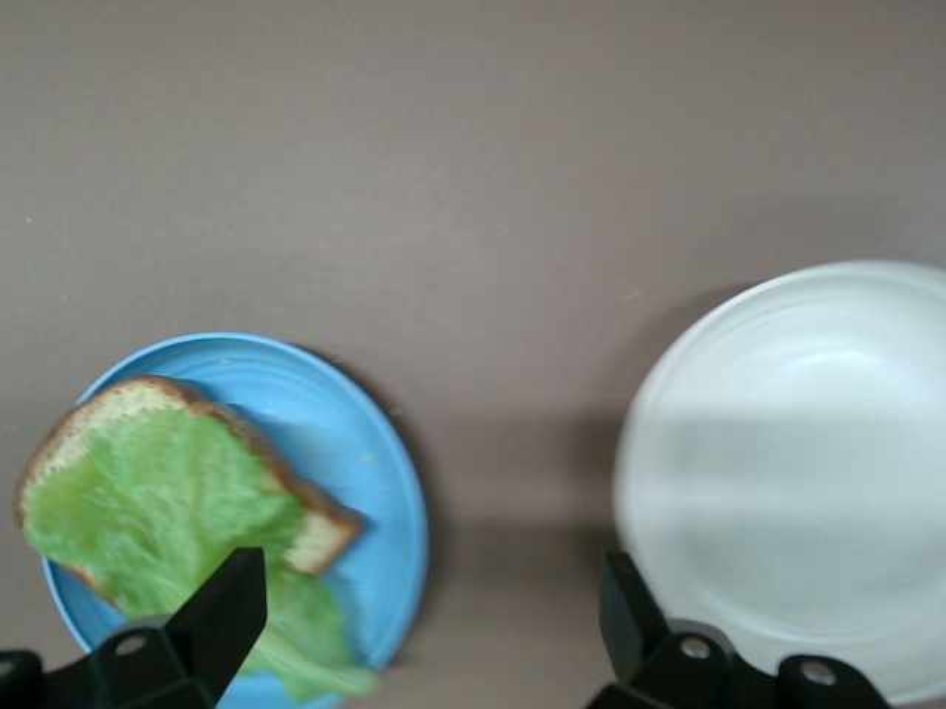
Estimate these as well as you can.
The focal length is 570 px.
Quick one: fingertip distance to the lettuce leaf at x=166, y=494 in centimetres? -> Around 15.8 cm.
vertical gripper-frame offset to the blue plate at x=320, y=420 in centimetres? -> 1.3 cm up.
What is the projected distance from the fingertips to the blue plate at x=320, y=420 along the approach direction in centimetres? -> Around 13.0 cm.
I need to center on the blue plate at x=320, y=420. Shift left or right? -> Left.
